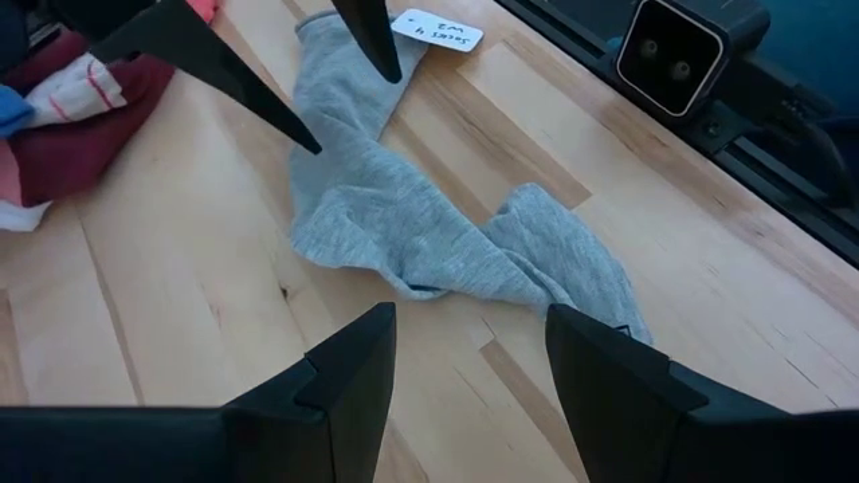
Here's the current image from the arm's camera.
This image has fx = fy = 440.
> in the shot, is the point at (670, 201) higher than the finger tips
yes
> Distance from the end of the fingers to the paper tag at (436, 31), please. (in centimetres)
20.4
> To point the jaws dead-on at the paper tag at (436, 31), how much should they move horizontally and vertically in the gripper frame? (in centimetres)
left 0.9 and up 8.7
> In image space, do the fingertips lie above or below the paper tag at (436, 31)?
below
